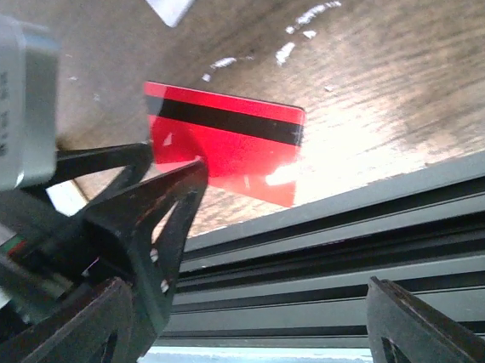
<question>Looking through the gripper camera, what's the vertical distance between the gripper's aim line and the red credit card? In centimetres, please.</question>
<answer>up by 2.0</answer>
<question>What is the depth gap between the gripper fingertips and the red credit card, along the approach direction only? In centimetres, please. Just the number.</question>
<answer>8.5</answer>
